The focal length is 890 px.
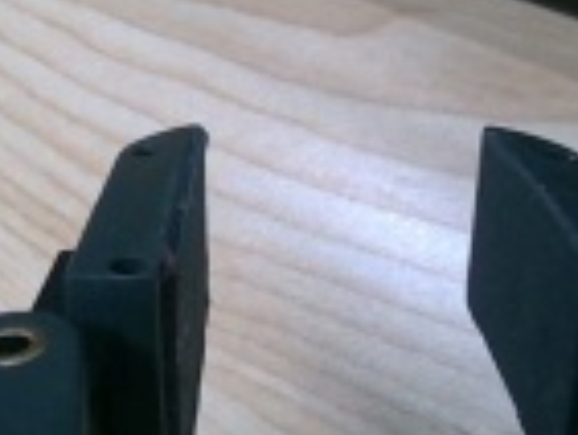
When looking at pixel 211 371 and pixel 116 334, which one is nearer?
pixel 116 334

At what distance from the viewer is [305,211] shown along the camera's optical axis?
0.524ft

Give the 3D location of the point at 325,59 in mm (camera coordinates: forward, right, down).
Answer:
(177, 7, -32)

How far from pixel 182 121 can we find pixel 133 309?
0.360ft

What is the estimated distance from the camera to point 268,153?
0.169 meters

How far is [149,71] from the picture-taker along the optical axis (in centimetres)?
18.9

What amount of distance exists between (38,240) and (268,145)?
0.048m

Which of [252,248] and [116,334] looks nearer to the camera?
[116,334]

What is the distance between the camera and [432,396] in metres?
0.136

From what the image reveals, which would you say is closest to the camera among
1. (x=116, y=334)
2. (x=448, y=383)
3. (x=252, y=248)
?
(x=116, y=334)

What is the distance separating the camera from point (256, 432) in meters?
0.140

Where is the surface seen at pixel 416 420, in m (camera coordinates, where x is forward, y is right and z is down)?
(0.135, 0.019, 0.030)

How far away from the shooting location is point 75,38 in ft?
0.660

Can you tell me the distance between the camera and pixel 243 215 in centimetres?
16.2

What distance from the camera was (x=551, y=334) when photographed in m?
0.084

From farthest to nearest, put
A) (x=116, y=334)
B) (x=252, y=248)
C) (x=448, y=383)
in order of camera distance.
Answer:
1. (x=252, y=248)
2. (x=448, y=383)
3. (x=116, y=334)

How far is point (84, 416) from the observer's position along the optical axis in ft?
0.206

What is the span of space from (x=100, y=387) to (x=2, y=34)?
0.512 ft

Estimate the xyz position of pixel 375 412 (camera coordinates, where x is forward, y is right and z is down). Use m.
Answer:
(0.137, 0.013, 0.029)

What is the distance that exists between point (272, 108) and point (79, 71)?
4.9 cm

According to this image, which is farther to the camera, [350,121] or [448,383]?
[350,121]

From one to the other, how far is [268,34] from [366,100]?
3.0 cm

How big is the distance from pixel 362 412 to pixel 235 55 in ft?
0.271
